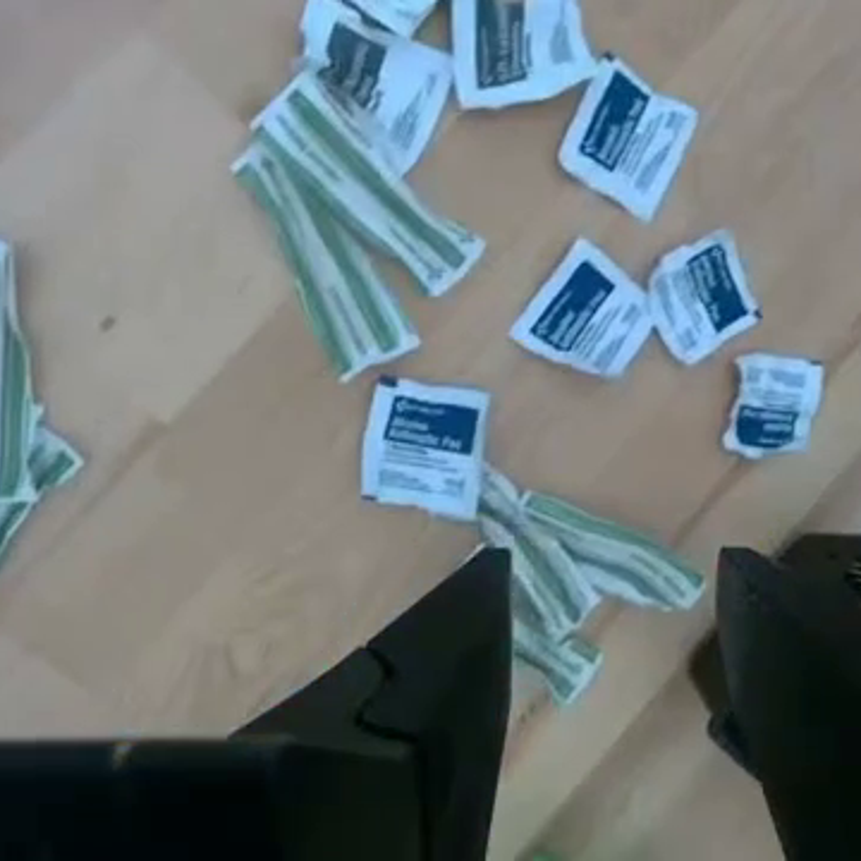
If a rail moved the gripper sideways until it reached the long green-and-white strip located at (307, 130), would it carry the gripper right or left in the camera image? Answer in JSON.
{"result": "left"}
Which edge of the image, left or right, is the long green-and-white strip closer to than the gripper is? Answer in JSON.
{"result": "left"}
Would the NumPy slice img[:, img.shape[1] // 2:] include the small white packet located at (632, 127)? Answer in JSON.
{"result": "yes"}
